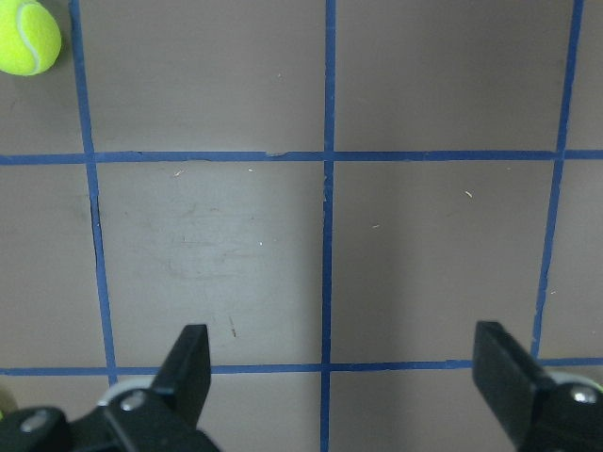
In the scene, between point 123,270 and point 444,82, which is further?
point 123,270

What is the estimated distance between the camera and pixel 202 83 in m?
0.428

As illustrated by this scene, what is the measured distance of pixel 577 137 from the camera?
0.453 meters

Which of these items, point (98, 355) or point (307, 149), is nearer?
point (307, 149)

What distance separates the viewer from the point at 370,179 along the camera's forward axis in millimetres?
455

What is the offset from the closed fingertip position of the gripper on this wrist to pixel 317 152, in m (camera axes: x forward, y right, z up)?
(0.287, -0.004, 0.112)

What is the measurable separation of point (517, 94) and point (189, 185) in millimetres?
343

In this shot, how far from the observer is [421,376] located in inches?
19.97

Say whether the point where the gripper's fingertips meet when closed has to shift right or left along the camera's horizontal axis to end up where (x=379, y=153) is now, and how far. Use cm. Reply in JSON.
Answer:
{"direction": "right", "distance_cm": 6.0}

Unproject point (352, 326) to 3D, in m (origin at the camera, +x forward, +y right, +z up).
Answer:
(0.490, 0.048, -0.113)

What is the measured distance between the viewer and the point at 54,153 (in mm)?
437

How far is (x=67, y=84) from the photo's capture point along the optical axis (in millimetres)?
424

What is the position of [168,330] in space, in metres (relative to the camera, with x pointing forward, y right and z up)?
(0.483, -0.155, -0.117)

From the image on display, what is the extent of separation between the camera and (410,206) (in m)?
0.462

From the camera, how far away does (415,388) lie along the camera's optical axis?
51.0cm

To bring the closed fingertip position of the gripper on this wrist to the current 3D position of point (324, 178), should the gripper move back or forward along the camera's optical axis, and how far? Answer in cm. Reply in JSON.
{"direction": "forward", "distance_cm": 29.3}

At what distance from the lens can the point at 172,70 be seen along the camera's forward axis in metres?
0.424

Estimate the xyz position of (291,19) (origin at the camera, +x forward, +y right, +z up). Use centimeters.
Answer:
(41.8, -1.7, 19.5)

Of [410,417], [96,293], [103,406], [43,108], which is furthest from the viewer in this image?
[410,417]

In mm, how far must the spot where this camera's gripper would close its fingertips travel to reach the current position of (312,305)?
328

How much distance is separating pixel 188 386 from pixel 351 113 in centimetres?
36.2

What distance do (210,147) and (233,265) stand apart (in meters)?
0.125

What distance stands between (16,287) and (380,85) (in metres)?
0.434

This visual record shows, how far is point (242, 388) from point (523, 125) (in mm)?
415

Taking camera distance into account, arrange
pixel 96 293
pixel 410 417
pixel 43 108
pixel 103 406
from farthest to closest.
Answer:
pixel 410 417, pixel 96 293, pixel 43 108, pixel 103 406

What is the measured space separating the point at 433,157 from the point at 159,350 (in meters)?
0.362

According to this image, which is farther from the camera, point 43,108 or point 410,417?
point 410,417
